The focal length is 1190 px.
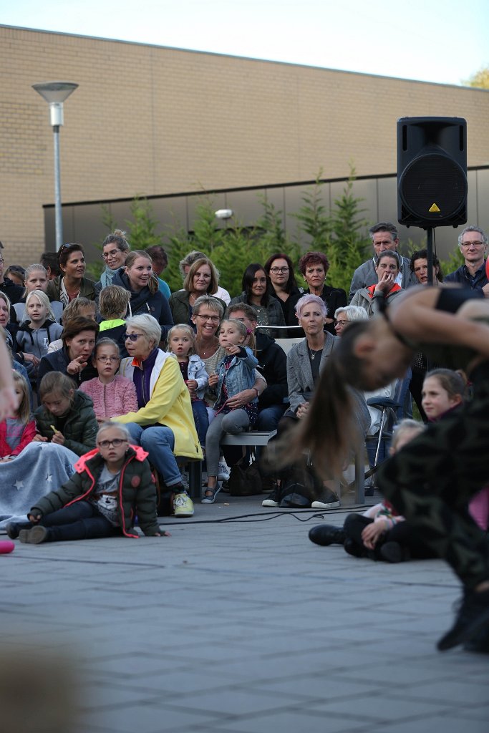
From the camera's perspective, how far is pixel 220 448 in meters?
11.0

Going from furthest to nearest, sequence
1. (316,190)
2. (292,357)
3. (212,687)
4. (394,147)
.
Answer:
(394,147)
(316,190)
(292,357)
(212,687)

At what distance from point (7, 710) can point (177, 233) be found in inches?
778

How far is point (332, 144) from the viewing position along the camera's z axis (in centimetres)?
3189

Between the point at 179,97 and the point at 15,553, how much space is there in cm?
2332

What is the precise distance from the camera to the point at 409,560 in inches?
279

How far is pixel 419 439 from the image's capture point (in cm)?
458

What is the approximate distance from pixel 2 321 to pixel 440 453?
6626 mm

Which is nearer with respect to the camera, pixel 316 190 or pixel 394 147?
pixel 316 190

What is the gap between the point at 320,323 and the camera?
1046 cm

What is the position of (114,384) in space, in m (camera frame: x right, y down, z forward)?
(-1.07, 0.15, 9.90)

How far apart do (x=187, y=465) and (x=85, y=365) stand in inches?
57.2

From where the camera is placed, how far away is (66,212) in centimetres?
2548

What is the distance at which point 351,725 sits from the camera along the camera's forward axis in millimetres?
3398

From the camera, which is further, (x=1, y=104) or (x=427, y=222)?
(x=1, y=104)

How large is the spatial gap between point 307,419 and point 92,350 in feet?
18.1

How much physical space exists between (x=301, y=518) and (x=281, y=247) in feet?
36.9

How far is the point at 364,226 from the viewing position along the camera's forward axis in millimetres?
20703

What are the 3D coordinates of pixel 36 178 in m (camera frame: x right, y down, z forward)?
(-4.81, -4.36, 27.69)

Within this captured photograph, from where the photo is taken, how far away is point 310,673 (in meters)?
4.11

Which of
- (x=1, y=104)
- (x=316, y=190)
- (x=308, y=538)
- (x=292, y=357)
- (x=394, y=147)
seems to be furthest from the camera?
(x=394, y=147)

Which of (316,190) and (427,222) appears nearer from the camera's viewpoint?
(427,222)

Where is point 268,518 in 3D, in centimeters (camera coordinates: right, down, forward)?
(19, 120, 945)
